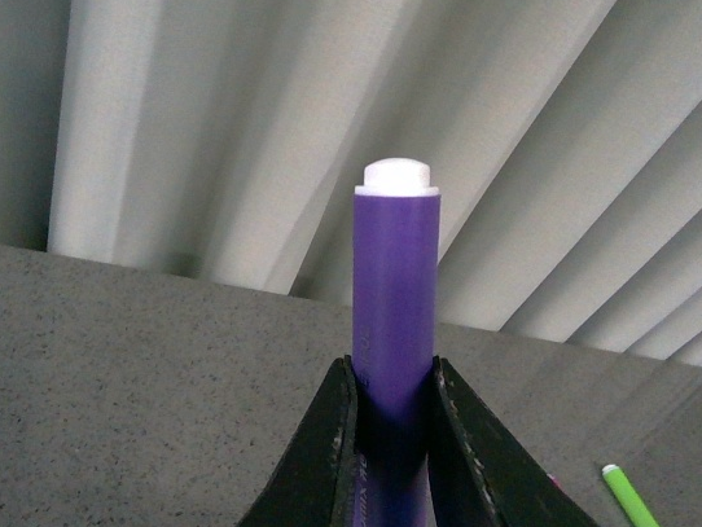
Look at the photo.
1. Tell me if the spot at <666, 255> is nearer to the camera than 0.8 m.
yes
2. How far is the spot at <385, 352> located from the spot at <618, 382>?
About 0.627 m, straight-line.
3. how far away is the spot at <663, 325> from the camera in this shot
Approximately 0.672 m.
